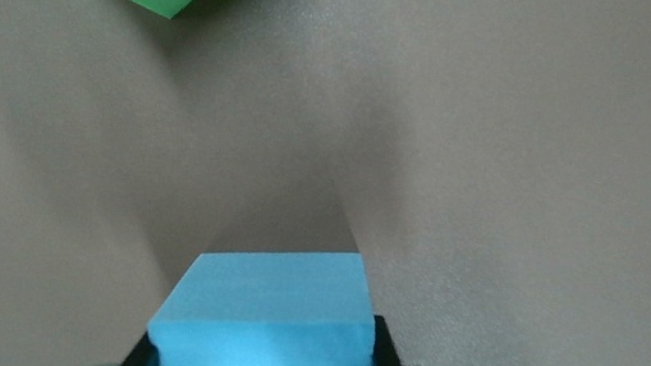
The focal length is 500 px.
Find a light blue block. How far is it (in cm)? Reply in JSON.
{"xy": [261, 335], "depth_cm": 13.0}
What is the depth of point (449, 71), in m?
0.17
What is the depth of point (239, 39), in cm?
17.5
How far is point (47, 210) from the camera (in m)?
0.19
